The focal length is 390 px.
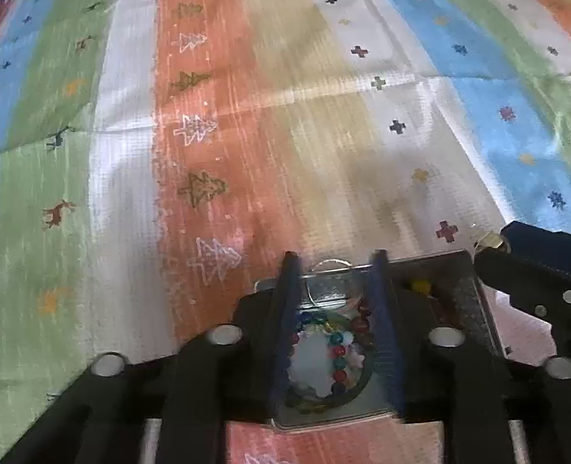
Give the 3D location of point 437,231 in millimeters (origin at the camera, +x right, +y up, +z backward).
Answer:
(126, -2, -304)

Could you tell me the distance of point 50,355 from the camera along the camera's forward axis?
0.818 feet

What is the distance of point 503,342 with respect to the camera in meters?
0.254

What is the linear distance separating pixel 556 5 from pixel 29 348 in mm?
906

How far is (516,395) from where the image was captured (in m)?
0.061

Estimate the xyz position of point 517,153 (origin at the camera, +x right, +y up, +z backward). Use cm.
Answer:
(23.9, 7.5, -34.1)

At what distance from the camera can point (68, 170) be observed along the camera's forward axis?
0.320m

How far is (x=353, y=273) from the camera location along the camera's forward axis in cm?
24.0

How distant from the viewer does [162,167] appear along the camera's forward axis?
32.9cm

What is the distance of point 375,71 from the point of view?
1.243ft

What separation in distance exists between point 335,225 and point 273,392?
0.244m

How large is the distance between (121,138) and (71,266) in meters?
0.131

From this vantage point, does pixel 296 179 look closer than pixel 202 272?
No

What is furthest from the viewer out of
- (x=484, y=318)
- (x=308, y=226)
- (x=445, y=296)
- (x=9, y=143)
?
(x=9, y=143)

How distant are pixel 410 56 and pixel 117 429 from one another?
1.454ft

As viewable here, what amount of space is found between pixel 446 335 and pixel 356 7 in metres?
0.478

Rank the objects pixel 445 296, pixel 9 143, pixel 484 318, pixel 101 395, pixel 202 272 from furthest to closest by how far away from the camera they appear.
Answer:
pixel 9 143 → pixel 202 272 → pixel 445 296 → pixel 484 318 → pixel 101 395

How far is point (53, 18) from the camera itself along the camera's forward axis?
0.426m

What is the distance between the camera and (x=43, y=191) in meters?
0.311

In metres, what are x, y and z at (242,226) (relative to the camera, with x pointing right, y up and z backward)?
(-0.034, 0.004, -0.308)

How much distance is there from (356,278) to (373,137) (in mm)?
158

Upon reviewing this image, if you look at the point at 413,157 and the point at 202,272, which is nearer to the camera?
the point at 202,272

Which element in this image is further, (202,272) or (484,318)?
(202,272)
